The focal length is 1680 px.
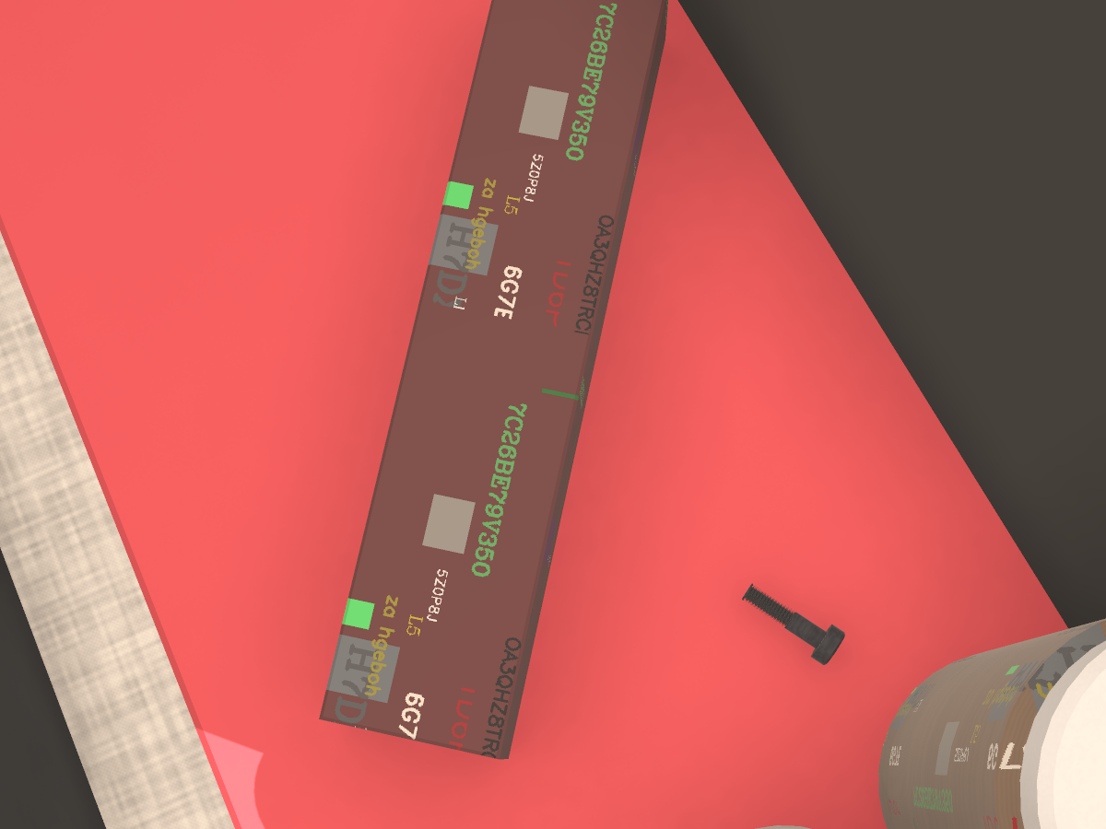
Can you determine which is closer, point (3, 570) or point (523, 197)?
point (523, 197)

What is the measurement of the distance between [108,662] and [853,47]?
786 mm

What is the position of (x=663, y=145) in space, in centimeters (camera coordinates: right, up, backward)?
(2.9, 7.0, -43.9)

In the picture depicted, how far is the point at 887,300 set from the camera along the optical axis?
41.0 cm

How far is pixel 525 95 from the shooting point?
405 mm

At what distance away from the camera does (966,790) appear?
0.30 m

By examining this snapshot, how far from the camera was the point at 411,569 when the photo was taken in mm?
383

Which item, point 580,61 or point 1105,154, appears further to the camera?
point 580,61

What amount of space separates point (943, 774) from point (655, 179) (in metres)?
0.18

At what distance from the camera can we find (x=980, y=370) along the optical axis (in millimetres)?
372

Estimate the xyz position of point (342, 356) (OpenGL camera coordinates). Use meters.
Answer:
(-0.054, 0.015, -0.430)

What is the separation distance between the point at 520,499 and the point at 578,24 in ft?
0.38

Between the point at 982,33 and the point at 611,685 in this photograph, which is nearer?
the point at 982,33

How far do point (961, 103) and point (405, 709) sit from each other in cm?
17.8

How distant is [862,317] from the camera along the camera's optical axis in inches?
16.84

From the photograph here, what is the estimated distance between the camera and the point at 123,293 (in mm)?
436

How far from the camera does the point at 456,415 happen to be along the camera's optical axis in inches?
15.35
